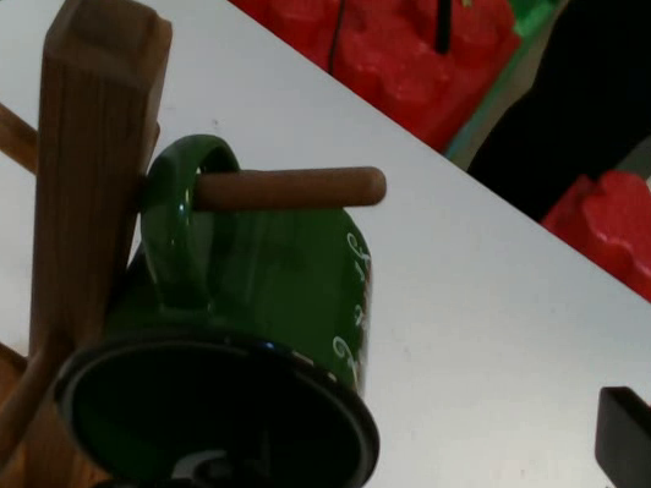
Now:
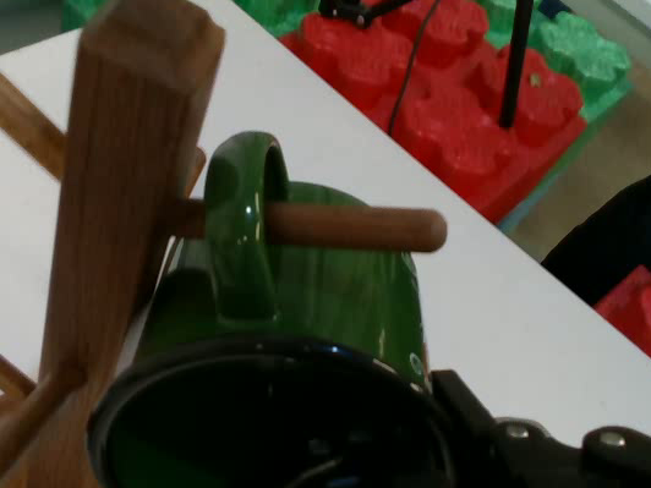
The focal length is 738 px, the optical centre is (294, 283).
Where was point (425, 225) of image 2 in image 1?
[366, 183]
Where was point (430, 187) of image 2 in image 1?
[374, 123]
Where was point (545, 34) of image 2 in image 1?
out of view
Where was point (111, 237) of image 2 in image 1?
[88, 221]
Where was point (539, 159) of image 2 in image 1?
[477, 81]
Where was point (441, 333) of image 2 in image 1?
[398, 263]
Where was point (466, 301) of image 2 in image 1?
[419, 230]
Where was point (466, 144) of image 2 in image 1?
[406, 74]
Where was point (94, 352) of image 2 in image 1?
[81, 324]
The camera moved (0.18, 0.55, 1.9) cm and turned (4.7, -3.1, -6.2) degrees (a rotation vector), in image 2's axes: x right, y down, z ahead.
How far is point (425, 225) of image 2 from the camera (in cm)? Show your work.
Match in image 1: (366, 183)
Lens distortion: small
Corrected for the turn = (366, 183) rotated by (-4.7, 3.1, 6.2) degrees = (413, 254)
Disparity in y = 254 - 225 = 29 px
Pixels from centre = 254 - 283 = -29 px
Depth = (focal length * move down - pixels from centre * move ahead) / disparity = (738 * 0.55 - (-29) * 1.9) / 29 = (405.9 - (-55.1)) / 29 = 461 / 29 = 15.9 cm
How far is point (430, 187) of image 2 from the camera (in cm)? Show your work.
Match in image 1: (374, 123)
Lens distortion: small
Corrected for the turn = (374, 123) rotated by (-4.7, 3.1, 6.2) degrees = (427, 196)
Disparity in y = 196 - 187 = 9 px, too small to triangulate
Estimated depth: about 66.2 cm
